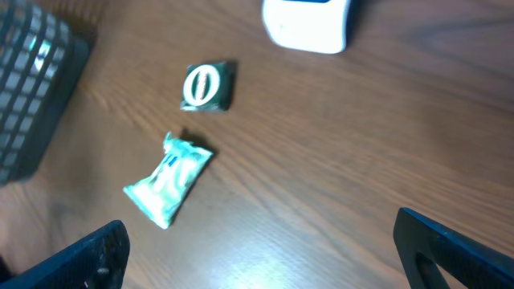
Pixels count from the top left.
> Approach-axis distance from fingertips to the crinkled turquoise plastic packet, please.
20.8 centimetres.
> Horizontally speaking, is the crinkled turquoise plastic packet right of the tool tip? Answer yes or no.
No.
